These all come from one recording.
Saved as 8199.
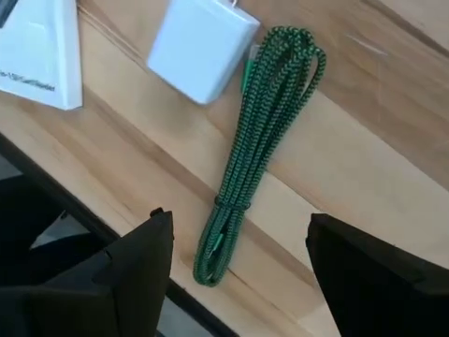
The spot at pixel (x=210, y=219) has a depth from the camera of 19.4cm.
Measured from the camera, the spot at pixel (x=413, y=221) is 15.8cm away.
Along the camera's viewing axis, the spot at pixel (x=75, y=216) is 25.2cm out.
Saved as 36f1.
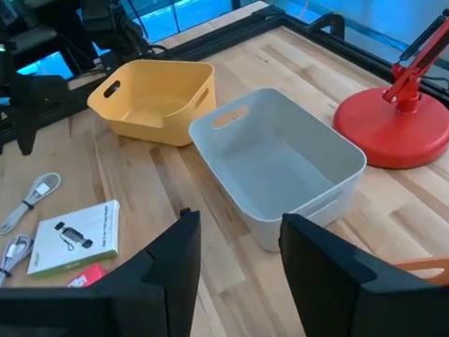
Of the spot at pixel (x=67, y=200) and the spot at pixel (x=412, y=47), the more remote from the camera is the spot at pixel (x=67, y=200).
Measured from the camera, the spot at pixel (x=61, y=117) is 64.2cm away.
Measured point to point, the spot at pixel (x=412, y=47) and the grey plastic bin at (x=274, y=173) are 22.7cm apart.
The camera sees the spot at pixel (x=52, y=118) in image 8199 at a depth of 22.2cm.
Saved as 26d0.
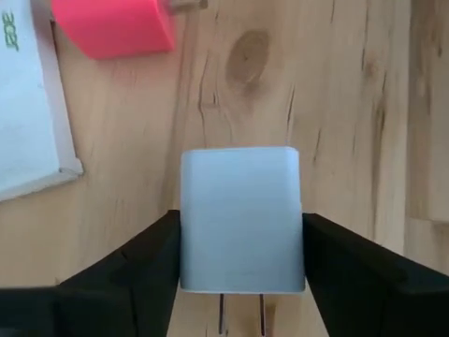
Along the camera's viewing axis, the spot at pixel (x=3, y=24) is 12.5cm out.
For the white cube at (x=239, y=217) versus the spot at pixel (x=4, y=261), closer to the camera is the white cube at (x=239, y=217).
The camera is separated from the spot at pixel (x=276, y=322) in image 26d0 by 10.9cm.
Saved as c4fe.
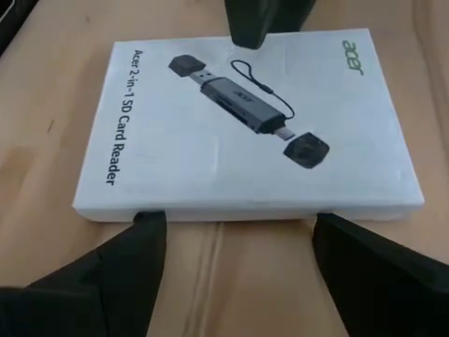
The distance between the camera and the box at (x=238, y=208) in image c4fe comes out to 10.1cm.
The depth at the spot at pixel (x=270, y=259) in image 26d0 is 9.0cm.
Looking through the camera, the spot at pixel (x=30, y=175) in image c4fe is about 12.5cm away.
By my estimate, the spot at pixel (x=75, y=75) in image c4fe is 15.0cm from the camera.
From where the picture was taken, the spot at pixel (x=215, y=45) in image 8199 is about 13.6cm away.
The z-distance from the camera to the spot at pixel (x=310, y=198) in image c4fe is 9.9cm.
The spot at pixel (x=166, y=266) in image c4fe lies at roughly 10.5cm from the camera.
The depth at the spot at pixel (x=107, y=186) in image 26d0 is 12.4cm.
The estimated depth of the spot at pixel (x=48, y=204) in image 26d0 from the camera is 12.4cm.
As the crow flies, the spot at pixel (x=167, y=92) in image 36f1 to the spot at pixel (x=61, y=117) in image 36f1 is 24.8cm.
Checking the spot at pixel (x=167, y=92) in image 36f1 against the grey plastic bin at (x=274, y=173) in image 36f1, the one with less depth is the grey plastic bin at (x=274, y=173) in image 36f1.
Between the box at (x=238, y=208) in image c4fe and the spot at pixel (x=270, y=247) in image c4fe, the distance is 1.9cm.
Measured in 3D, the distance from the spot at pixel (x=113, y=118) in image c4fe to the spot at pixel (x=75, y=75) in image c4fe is 5.0cm.
